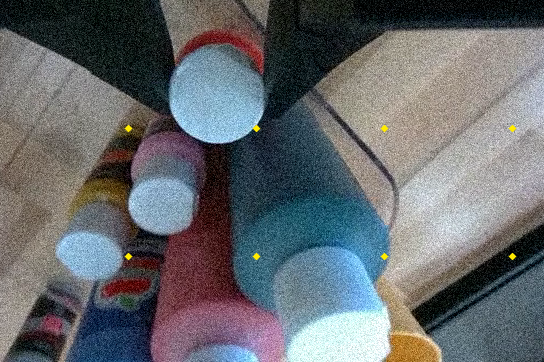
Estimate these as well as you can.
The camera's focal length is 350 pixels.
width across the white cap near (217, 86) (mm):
25
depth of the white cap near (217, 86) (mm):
94
